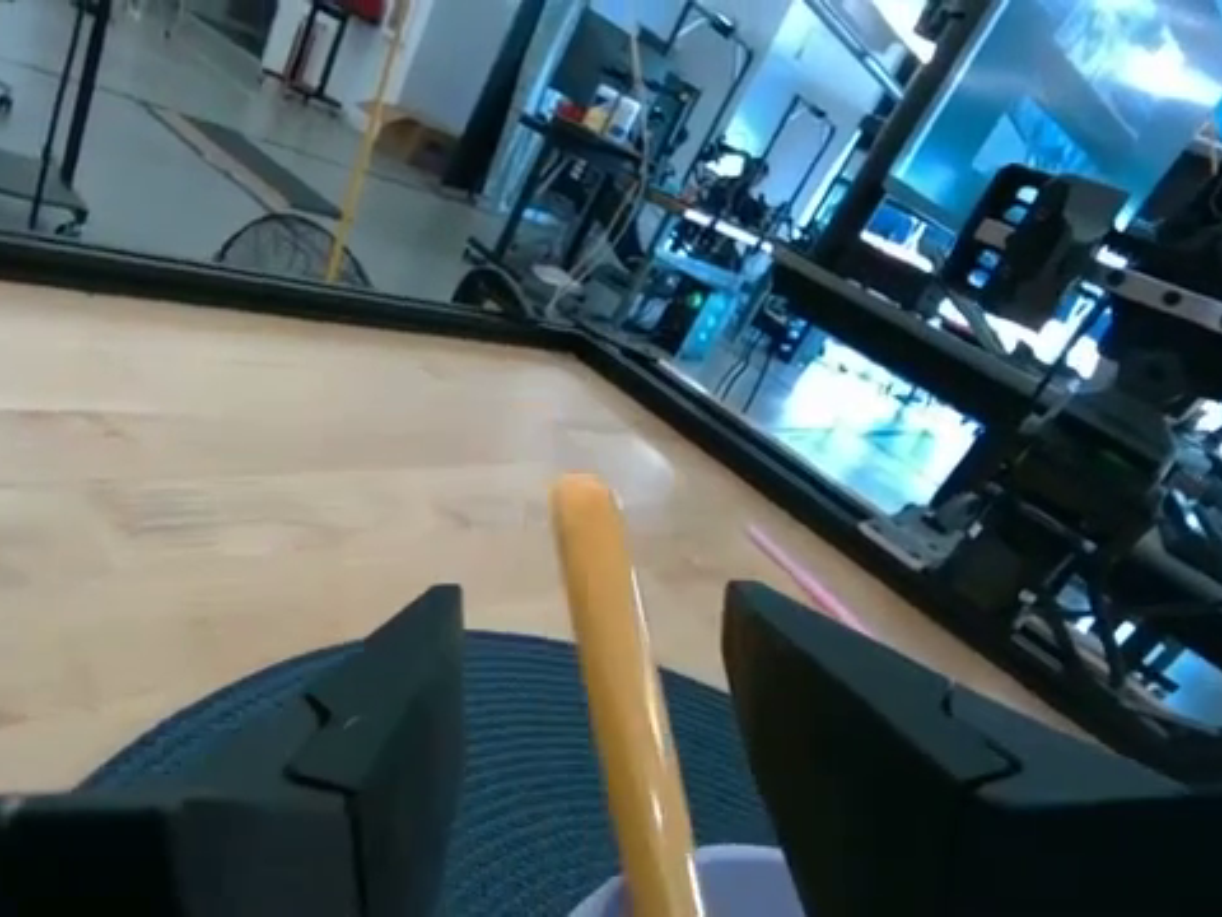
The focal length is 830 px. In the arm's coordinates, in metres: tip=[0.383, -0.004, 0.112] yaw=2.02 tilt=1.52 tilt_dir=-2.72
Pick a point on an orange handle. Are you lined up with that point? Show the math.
Orange handle: at (599, 576)
Going straight down, the gripper lands at: (589, 610)
Error right in the image ≈ -0.001 m
Error up in the image ≈ 0.002 m
Image right, in the arm's axes = (cos(yaw), sin(yaw)) = (cos(2.02), sin(2.02)) = (-0.434, 0.901)
Image up, in the arm's axes = (-sin(yaw), cos(yaw)) = (-0.901, -0.434)
Move = error right × image right + error up × image up = -0.001 × (-0.434, 0.901) + 0.002 × (-0.901, -0.434) = (-0.001, -0.002) m
Target = tip + move = (0.383, -0.004) + (-0.001, -0.002) = (0.382, -0.006) m
Length of the move = √((-0.001)² + (-0.002)²) = 0.002 m
Lined up (within 0.02 m)? 0.002 < 0.02, so yes
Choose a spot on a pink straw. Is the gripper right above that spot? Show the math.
Pink straw: at (757, 536)
Going straight down, the gripper lands at: (589, 610)
Error right in the image ≈ 0.219 m
Error up in the image ≈ 0.379 m
Image right, in the arm's axes = (cos(yaw), sin(yaw)) = (cos(2.02), sin(2.02)) = (-0.434, 0.901)
Image up, in the arm's axes = (-sin(yaw), cos(yaw)) = (-0.901, -0.434)
Move = error right × image right + error up × image up = 0.219 × (-0.434, 0.901) + 0.379 × (-0.901, -0.434) = (-0.437, 0.033) m
Target = tip + move = (0.383, -0.004) + (-0.437, 0.033) = (-0.054, 0.029) m
Length of the move = √((-0.437)² + 0.033²) = 0.438 m
Lined up (within 0.02 m)? 0.438 ≥ 0.02, so no
